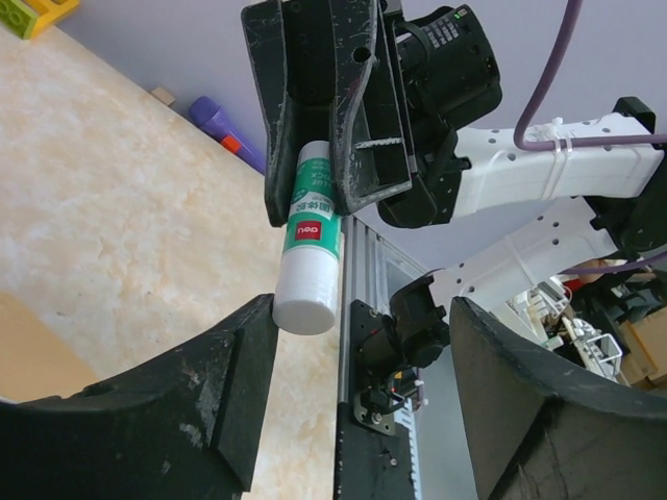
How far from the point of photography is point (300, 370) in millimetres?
531

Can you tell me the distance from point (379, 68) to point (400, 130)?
31 mm

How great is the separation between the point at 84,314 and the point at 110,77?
1.199ft

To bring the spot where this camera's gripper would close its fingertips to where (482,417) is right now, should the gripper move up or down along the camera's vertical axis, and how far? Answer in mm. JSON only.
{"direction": "down", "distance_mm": 19}

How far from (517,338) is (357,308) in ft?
1.868

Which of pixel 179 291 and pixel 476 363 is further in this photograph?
pixel 179 291

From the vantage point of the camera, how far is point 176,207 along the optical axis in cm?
55.4

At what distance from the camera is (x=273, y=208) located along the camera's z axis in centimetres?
16.4

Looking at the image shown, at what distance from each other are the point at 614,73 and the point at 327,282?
73.2cm

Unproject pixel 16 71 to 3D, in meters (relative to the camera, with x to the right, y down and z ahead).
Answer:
(-0.346, -0.195, 0.508)

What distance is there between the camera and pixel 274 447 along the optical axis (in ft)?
1.462

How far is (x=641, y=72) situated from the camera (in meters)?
0.657

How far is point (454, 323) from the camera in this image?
0.135 meters

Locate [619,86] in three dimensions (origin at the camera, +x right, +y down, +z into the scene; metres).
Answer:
(0.447, -0.255, 0.672)

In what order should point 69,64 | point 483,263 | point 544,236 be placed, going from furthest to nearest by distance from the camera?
1. point 69,64
2. point 483,263
3. point 544,236

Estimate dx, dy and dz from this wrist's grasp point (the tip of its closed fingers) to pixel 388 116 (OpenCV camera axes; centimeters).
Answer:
(1.8, -8.4, 6.9)

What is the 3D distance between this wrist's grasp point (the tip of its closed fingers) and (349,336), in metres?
0.487

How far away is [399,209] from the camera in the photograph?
338mm

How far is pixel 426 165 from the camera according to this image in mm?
334

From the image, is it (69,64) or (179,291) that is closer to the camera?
(179,291)

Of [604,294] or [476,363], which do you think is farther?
[604,294]

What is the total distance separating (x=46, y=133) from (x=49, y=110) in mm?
38

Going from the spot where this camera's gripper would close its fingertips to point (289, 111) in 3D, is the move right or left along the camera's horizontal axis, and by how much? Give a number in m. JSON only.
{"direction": "left", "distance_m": 0.028}

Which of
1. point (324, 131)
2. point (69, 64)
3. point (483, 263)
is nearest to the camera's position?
point (324, 131)

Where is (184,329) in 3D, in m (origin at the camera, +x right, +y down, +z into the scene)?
(-0.148, 0.080, 0.459)

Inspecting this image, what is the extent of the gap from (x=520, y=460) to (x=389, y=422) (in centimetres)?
52.3

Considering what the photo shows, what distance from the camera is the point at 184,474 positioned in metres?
0.074
